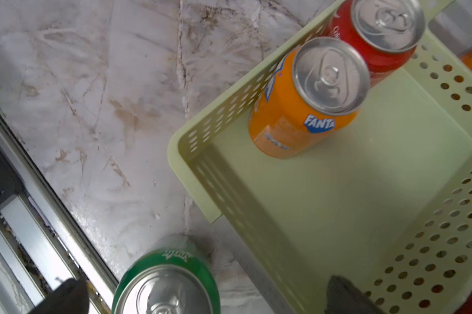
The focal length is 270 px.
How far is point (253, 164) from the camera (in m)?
0.28
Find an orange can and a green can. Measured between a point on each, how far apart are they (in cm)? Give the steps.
Orange can: pixel (317, 86), depth ≈ 17.9 cm
Green can: pixel (166, 304), depth ≈ 16.7 cm
Gap across the image ≈ 16.3 cm
Depth gap = 17.9 - 16.7 = 1.2 cm
Straight-line distance = √(gap across the image² + depth gap²) = √(16.3² + 1.2²) = 16.3 cm
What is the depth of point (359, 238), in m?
0.27
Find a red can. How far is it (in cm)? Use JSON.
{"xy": [378, 20], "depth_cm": 19.3}
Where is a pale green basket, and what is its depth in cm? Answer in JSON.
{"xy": [397, 207], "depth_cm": 27.8}
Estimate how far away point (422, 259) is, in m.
0.23
